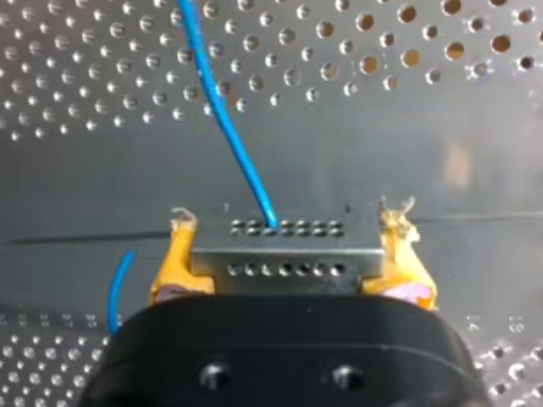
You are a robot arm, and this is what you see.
Query: the depth at the small metal connector at (283,267)? (Unit: mm)
Result: 122
Query: Check the photo: how much farther is point (95,157) than point (494,88)? (Unit: mm)
Result: 84
Query: How much farther away does point (30,392) sit than the table at (459,169)? (Unit: mm)
Result: 127
